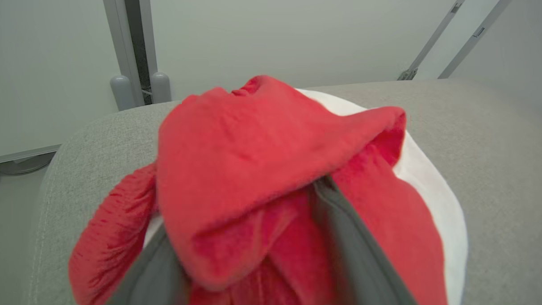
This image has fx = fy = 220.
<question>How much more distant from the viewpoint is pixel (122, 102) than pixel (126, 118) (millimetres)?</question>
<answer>Measured from the camera, pixel (122, 102) sits behind pixel (126, 118) by 234 mm.</answer>
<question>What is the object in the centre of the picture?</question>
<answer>It is a crumpled piece of soft red fabric.</answer>
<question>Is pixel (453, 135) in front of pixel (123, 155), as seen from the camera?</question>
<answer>no</answer>
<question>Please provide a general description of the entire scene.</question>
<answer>A crumpled red fabric item lies over a white object with a curved edge, which rests on a grey, speckled surface. The dark fingers of a gripper reach in from the bottom of the view. Pale panels with grey metallic strips are visible in the background.</answer>
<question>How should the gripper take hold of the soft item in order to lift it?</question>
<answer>Pinch a raised fold gently.</answer>
